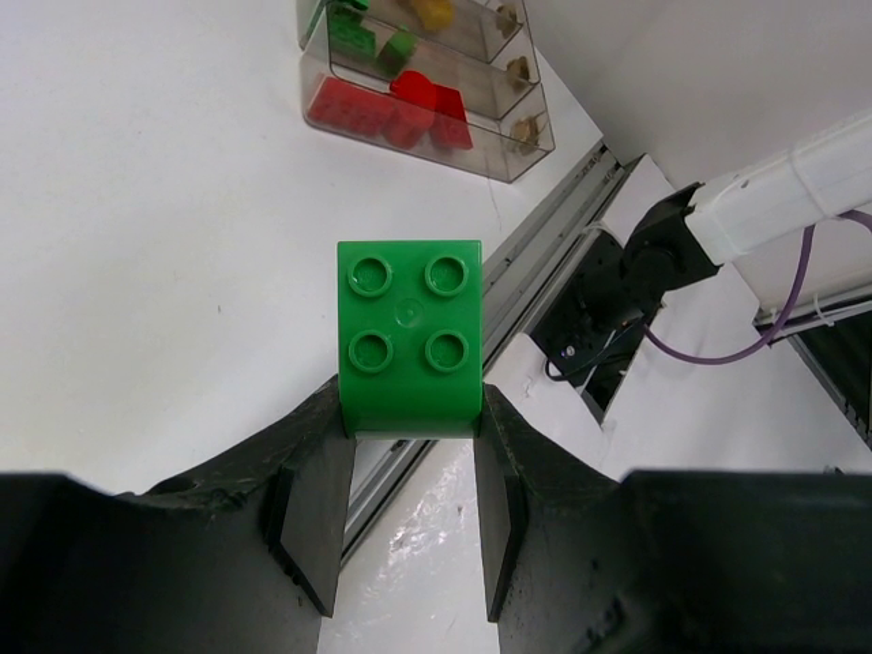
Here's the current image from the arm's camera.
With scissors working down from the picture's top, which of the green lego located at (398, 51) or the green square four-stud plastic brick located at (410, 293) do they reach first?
The green lego.
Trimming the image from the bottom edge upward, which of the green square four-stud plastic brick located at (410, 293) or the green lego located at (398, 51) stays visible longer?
The green lego.
